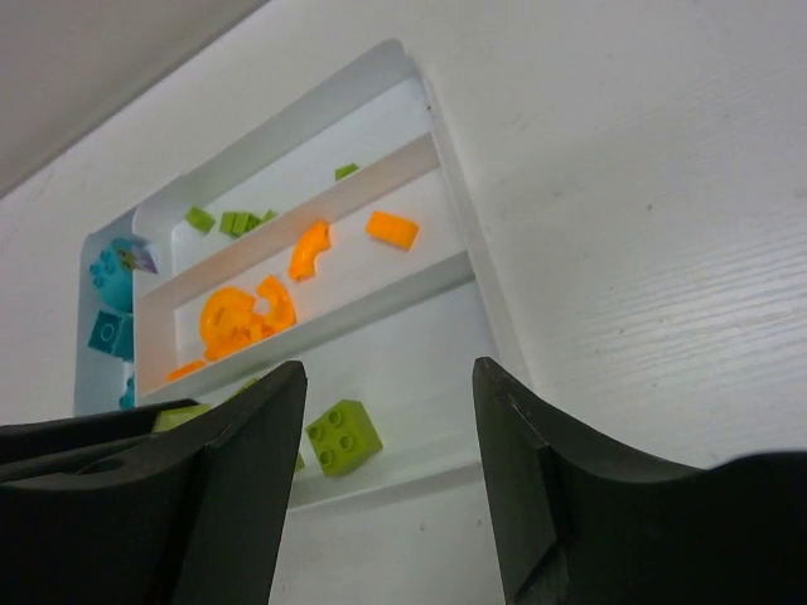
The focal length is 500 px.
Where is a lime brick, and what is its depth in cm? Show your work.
Pixel: (344, 437)
Edges: (328, 409), (357, 467)
Size in pixels = √((357 - 328)² + (467 - 409)²) = 65 px
Actual size ≈ 3.6 cm
Depth = focal length × actual size / size in pixels = 500 × 3.6 / 65 = 27.7 cm
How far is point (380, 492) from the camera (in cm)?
28.1
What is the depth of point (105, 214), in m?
0.509
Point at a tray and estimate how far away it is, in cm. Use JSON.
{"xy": [444, 150], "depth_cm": 28.9}
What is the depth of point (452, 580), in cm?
25.1
